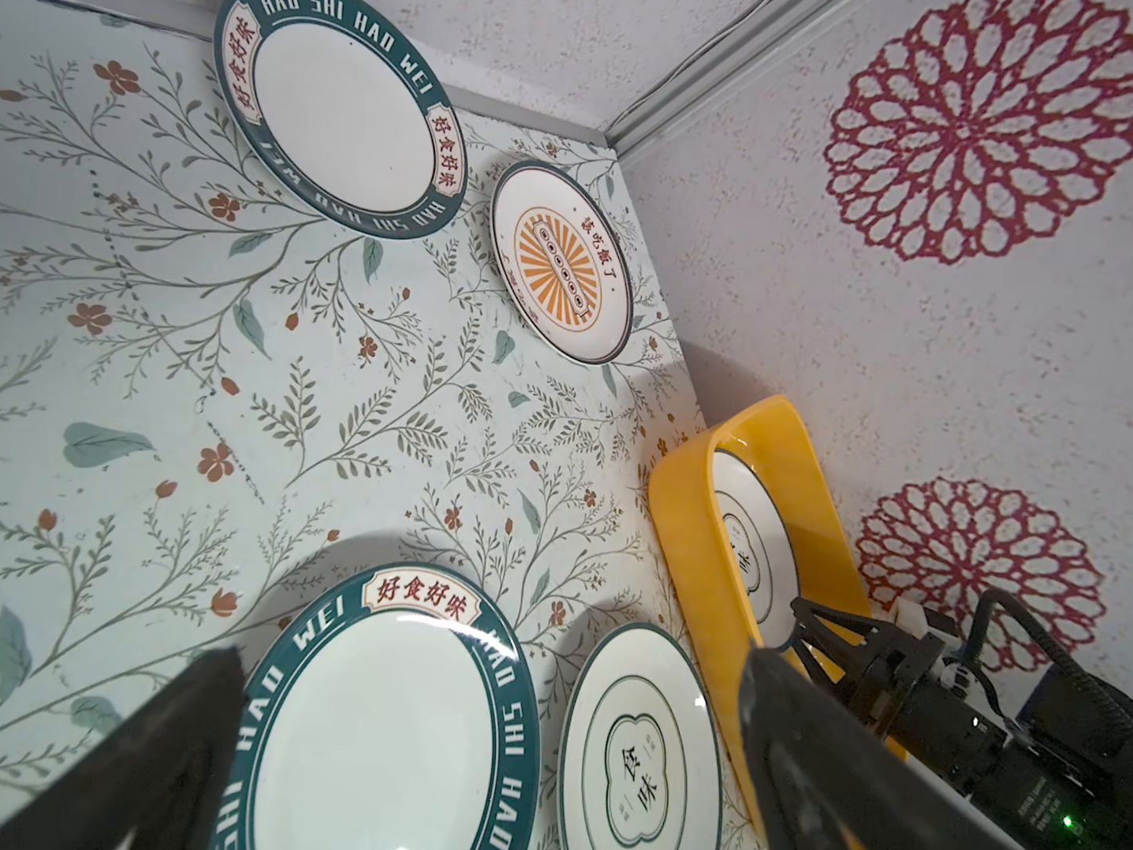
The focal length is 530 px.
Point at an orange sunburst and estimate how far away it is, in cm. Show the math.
Pixel: (557, 266)
Edge pixels: (526, 211), (590, 326)
Span in pixels = √((590 - 526)² + (326 - 211)²) = 132 px
Physical span ≈ 11.2 cm
Distance from the camera = focal length × physical span / span in pixels = 530 × 11.2 / 132 = 45.0 cm
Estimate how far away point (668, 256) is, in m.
0.67
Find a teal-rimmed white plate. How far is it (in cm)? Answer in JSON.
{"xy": [641, 776], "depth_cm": 38.0}
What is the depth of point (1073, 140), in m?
0.42
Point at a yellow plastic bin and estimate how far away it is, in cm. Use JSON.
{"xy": [762, 434], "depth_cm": 58.9}
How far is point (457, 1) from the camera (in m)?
0.42
